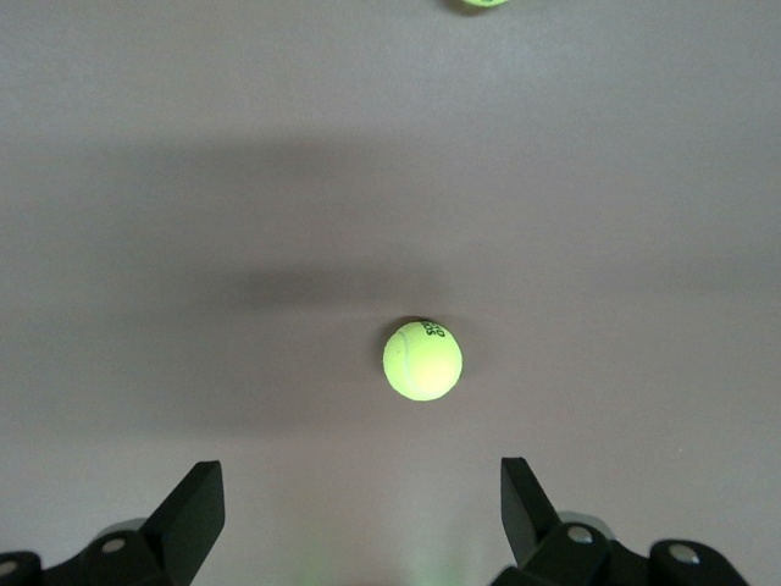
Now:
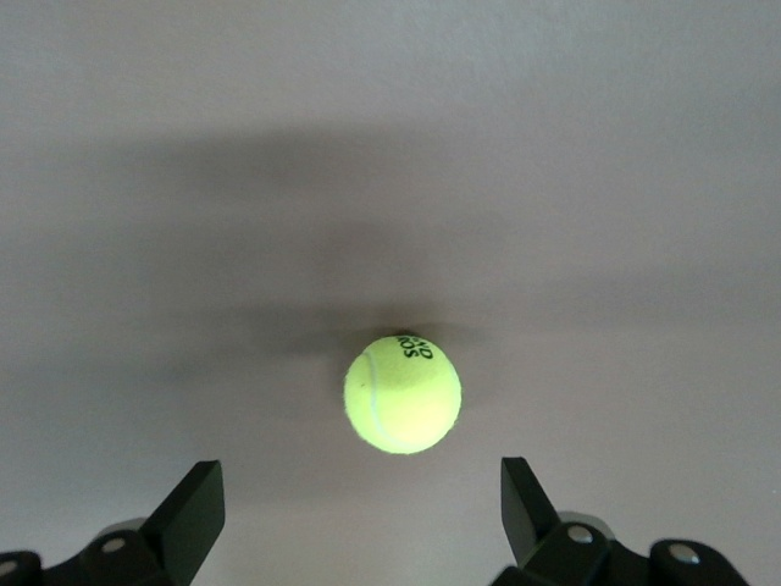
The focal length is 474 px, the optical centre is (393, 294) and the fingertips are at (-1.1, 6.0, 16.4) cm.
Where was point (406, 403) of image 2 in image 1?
[427, 364]
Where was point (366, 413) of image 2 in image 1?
[399, 371]
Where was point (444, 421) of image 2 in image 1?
[449, 380]
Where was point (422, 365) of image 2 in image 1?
[438, 340]
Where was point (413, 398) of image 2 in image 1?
[431, 361]
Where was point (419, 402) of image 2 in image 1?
[435, 363]
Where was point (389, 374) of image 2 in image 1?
[417, 345]
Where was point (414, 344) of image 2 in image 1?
[432, 327]
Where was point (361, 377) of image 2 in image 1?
[398, 347]
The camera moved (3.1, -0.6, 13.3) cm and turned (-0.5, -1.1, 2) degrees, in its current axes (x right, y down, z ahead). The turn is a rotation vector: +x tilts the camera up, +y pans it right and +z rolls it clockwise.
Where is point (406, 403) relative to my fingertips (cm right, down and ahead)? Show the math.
Match in image 1: (427, 364)
Lens distortion: small
With the camera's turn undone = (427, 364) rotated by (0.5, 1.1, -2) degrees = (438, 359)
Disparity in y = 359 - 403 = -44 px
Pixels from centre = 359 - 294 = 65 px
Depth = (focal length × move down - pixels from centre × move ahead) / disparity = (474 × (-0.6) - 65 × 13.3) / (-44) = (-284.4 - 864.5) / (-44) = -1148.9 / (-44) = 26.1 cm
Right of the camera = (x - centre x) × depth / focal length = (406 - 393) × 26.1 / 474 = 0.7 cm
Down from the camera = (y - centre y) × depth / focal length = (403 - 294) × 26.1 / 474 = 6.0 cm
From the fingertips = (right, down, depth) - fingertips = (0.7, 6.0, 26.1) - (-1.1, 6.0, 16.4) = (1.8, 0.0, 9.7) cm
Would the fingertips close on that exact spot? no
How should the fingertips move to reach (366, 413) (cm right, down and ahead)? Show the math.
Match in image 1: (399, 371)
Lens distortion: small
With the camera's turn undone = (399, 371) rotated by (0.5, 1.1, -2) degrees = (411, 366)
Disparity in y = 366 - 413 = -47 px
Pixels from centre = 366 - 294 = 72 px
Depth = (focal length × move down - pixels from centre × move ahead) / disparity = (474 × (-0.6) - 72 × 13.3) / (-47) = (-284.4 - 957.6) / (-47) = -1242 / (-47) = 26.4 cm
Right of the camera = (x - centre x) × depth / focal length = (366 - 393) × 26.4 / 474 = -1.5 cm
Down from the camera = (y - centre y) × depth / focal length = (413 - 294) × 26.4 / 474 = 6.6 cm
From the fingertips = (right, down, depth) - fingertips = (-1.5, 6.6, 26.4) - (-1.1, 6.0, 16.4) = (-0.4, 0.6, 10.0) cm
Would the fingertips close on that exact spot? no
